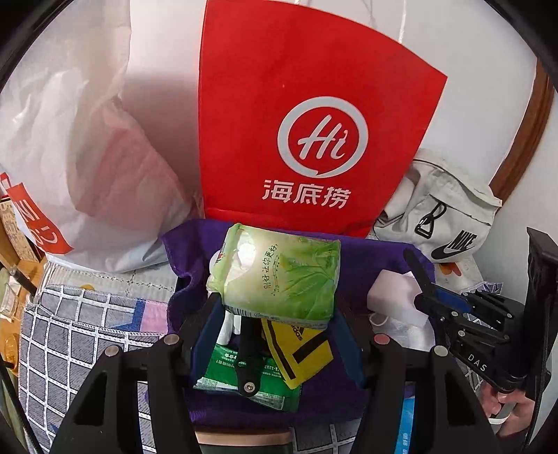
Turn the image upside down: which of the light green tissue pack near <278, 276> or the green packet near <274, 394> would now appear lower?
the light green tissue pack
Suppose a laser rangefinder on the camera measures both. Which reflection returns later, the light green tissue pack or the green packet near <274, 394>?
the green packet
